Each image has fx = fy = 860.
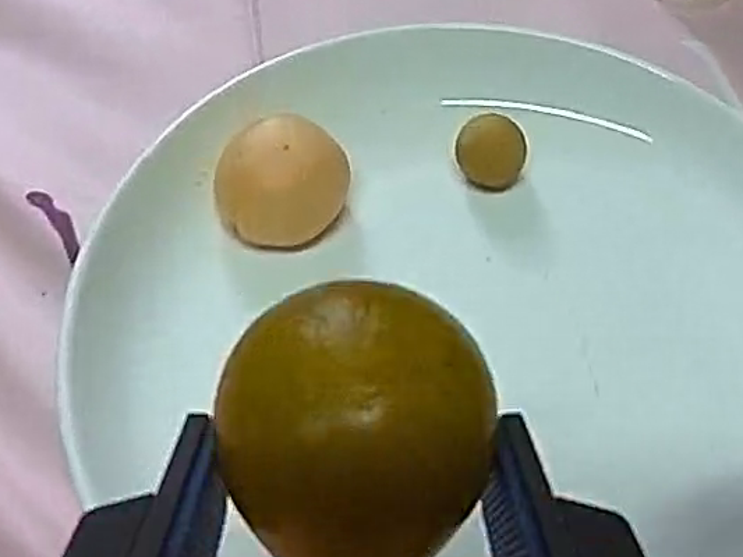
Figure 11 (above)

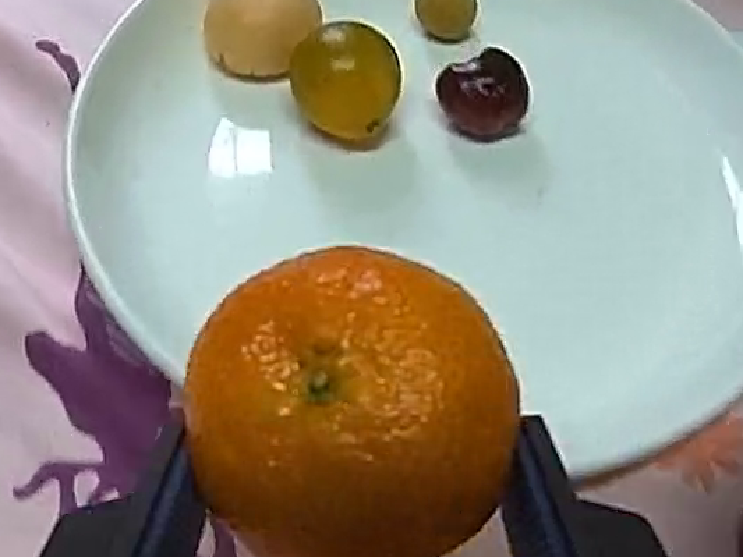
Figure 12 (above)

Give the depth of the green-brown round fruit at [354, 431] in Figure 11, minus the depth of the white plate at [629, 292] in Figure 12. -6.8 in
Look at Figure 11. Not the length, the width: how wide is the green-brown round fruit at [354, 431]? 1.5 in
